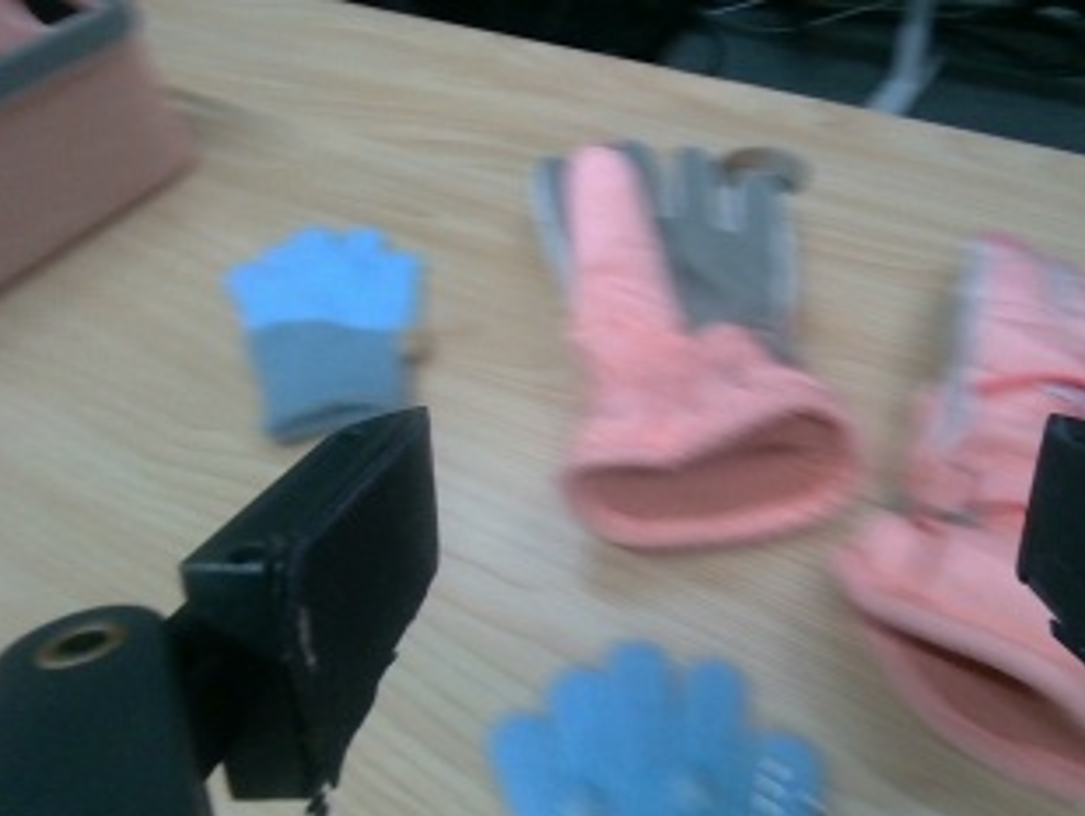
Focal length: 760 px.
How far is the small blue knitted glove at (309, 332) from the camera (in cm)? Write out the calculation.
Actual size ~ 7.0 cm
Endpoints: (251, 348), (417, 305)
Size in pixels = sqrt((417 - 251)**2 + (348 - 305)**2) = 171 px
Depth = focal length * actual size / size in pixels = 760 * 7.0 / 171 = 31.1 cm
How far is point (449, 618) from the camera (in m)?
0.249
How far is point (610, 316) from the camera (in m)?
0.282
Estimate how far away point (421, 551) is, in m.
0.088
